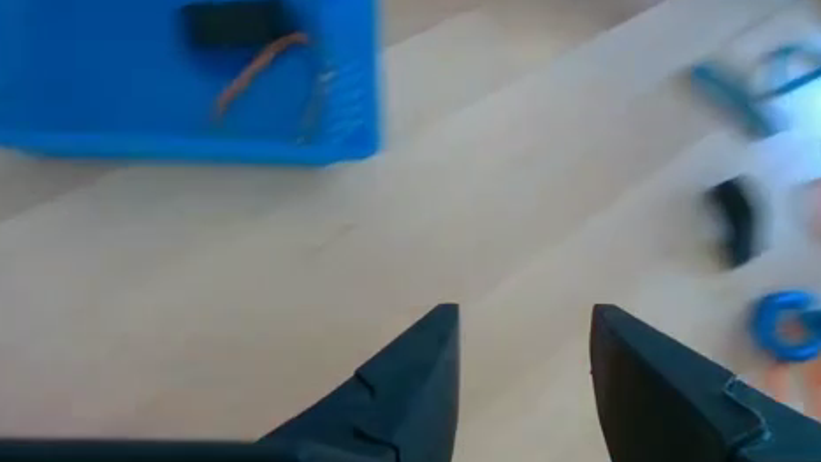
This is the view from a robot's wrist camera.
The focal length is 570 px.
Operator: to reach the small blue slotted plastic tray at (x=62, y=71) do the jaws go right? Write 1 for yes and 0 for no.
Robot: 0
Operator: Along the tool's pointing axis, how far past the tip is the small blue slotted plastic tray at (x=62, y=71) (m)? Number only.
Robot: 0.158
Operator: Which way, up or down in the wrist camera picture, should the jaws move so they point straight at the small blue slotted plastic tray at (x=62, y=71)?
Robot: up
